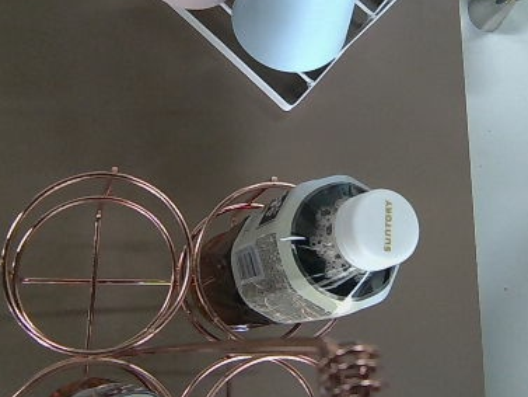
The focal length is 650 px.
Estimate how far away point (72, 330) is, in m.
0.430
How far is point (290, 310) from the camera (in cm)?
31.2
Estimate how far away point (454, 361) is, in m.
0.496
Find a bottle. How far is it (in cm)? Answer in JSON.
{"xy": [318, 256], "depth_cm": 28.2}
